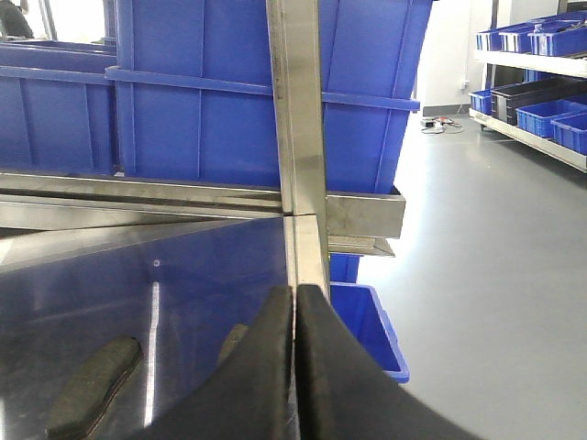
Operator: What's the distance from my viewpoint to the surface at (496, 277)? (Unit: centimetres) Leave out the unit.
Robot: 215.1
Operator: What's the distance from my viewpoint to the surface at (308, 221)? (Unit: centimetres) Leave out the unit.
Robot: 64.0
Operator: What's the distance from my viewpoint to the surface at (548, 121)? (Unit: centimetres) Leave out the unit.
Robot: 371.5
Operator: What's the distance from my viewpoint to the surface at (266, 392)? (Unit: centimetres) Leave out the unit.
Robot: 7.1
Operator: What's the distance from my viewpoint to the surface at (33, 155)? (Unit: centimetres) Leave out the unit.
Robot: 76.1
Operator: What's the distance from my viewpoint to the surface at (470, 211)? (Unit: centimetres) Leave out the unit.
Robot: 290.1
